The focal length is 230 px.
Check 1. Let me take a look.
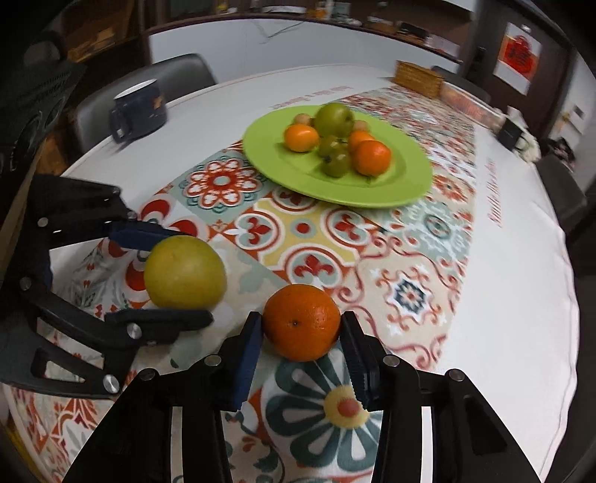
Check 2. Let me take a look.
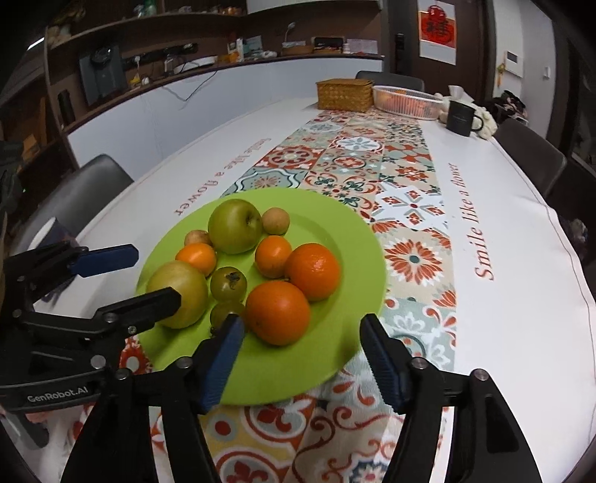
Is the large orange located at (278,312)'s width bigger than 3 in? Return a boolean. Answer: False
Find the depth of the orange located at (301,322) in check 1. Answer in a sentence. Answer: The photo places the orange located at (301,322) in check 1 at a depth of 4.0 in.
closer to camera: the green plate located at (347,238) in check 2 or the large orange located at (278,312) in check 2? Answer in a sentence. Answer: Looking at the green plate located at (347,238) in check 2 and the large orange located at (278,312) in check 2, what sits nearer the lens is the large orange.
